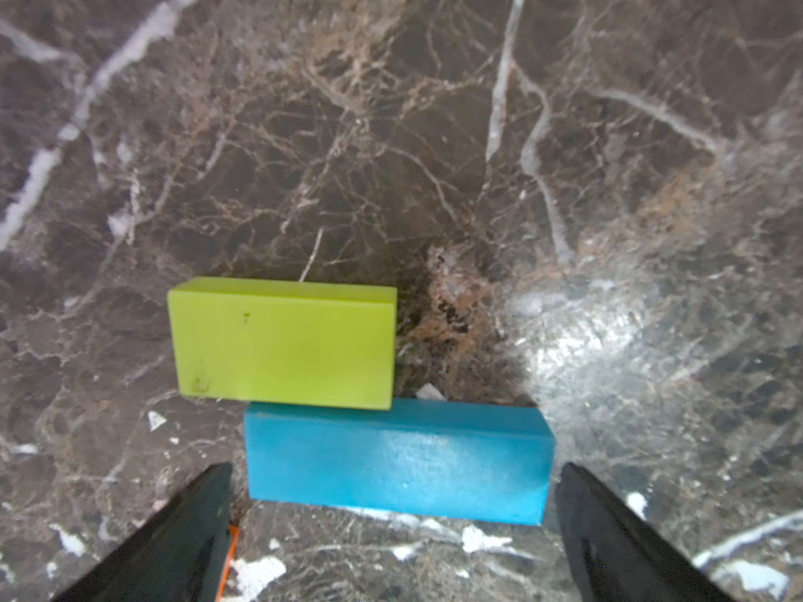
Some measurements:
For the next grasp on the teal blue block seen at column 459, row 460, shift left or shift right? Answer: right
By how much, and which way, is the lime green block seen at column 273, row 342 off to the side of the gripper? Measure in mm. Answer: 33 mm to the left
How far is it, along the gripper's heading, from the fingertips to the lime green block seen at column 273, row 342? Measure in mm. Answer: ~17 mm
What's the approach distance from the fingertips to the teal blue block seen at column 459, row 460? Measure in mm. Answer: ~8 mm
